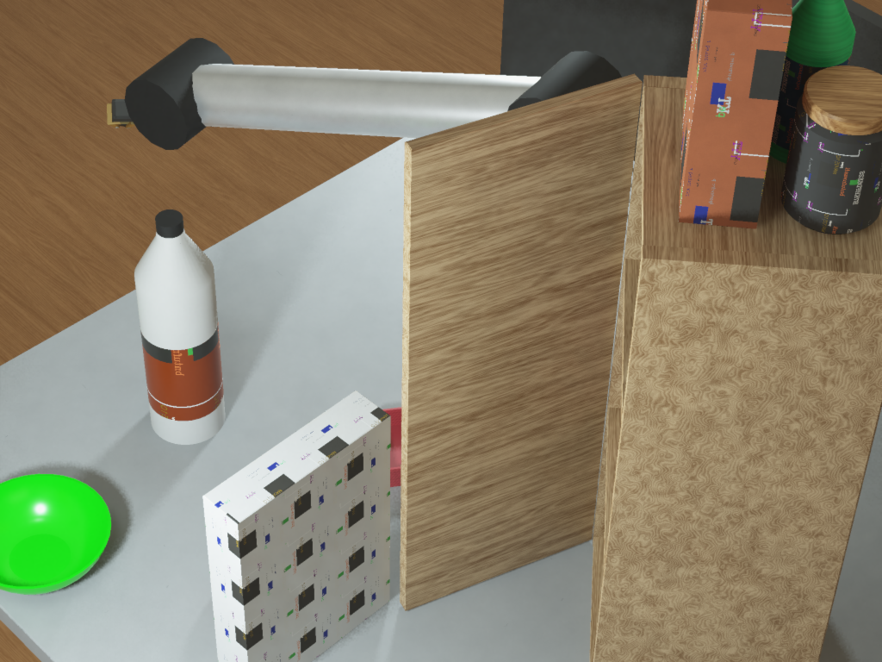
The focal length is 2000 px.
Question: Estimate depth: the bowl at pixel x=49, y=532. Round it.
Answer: 2.2 meters

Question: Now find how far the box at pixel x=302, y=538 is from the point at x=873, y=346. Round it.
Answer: 0.6 meters

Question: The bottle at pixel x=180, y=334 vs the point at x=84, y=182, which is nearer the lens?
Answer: The bottle at pixel x=180, y=334

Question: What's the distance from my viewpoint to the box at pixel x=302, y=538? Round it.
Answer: 2.0 meters

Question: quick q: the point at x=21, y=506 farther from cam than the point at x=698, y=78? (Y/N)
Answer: Y

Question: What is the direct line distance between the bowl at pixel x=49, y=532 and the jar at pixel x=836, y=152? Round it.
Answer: 1.1 meters

